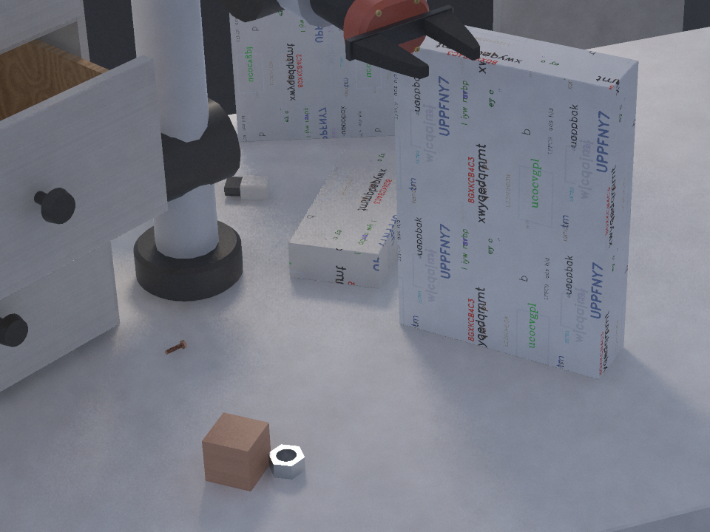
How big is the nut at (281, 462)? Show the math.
Actual span ≈ 2.7 cm
Opposite edges: (269, 462), (304, 462)
Apparent span = 304 − 269 = 35 px
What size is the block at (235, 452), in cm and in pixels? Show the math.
Actual span ≈ 5.5 cm
Opposite edges: (228, 485), (243, 417)
Apparent span = √((243 − 228)² + (485 − 417)²) = 70 px
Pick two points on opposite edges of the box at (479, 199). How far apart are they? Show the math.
Actual span ≈ 19.8 cm
Opposite edges: (397, 195), (630, 207)
Apparent span = √((630 − 397)² + (207 − 195)²) = 233 px
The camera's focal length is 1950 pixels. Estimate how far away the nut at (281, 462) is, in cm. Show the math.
Depth = focal length × actual span ÷ apparent span = 1950 × 2.7 ÷ 35 = 150.4 cm
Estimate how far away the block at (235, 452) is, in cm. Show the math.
Depth = focal length × actual span ÷ apparent span = 1950 × 5.5 ÷ 70 = 153.2 cm
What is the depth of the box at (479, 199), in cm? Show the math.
Depth = focal length × actual span ÷ apparent span = 1950 × 19.8 ÷ 233 = 165.7 cm
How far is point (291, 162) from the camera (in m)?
1.971
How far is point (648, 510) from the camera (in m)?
1.490
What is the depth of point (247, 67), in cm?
196.4
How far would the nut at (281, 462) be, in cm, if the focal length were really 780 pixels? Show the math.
Depth = focal length × actual span ÷ apparent span = 780 × 2.7 ÷ 35 = 60.2 cm
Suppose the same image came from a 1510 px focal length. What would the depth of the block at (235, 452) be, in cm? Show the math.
Depth = focal length × actual span ÷ apparent span = 1510 × 5.5 ÷ 70 = 118.6 cm
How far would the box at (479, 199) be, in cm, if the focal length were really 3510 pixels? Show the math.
Depth = focal length × actual span ÷ apparent span = 3510 × 19.8 ÷ 233 = 298.3 cm
